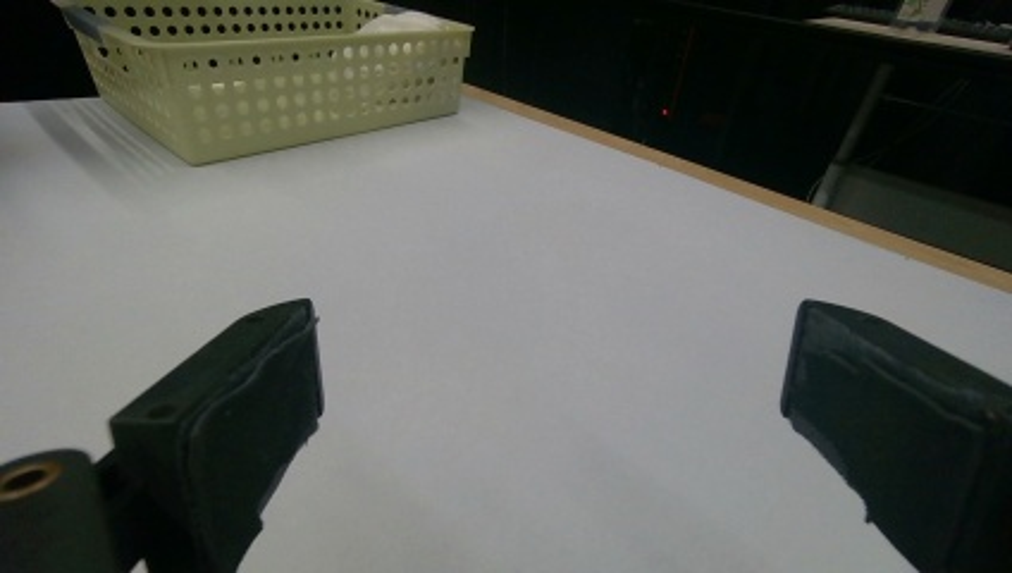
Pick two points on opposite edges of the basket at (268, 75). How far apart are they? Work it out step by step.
True span ≈ 31.8 cm
Opposite edges: (94, 82), (461, 82)
Span in the image = 461 - 94 = 367 px
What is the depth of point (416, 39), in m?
0.452
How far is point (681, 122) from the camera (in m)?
1.832
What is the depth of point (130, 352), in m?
0.211
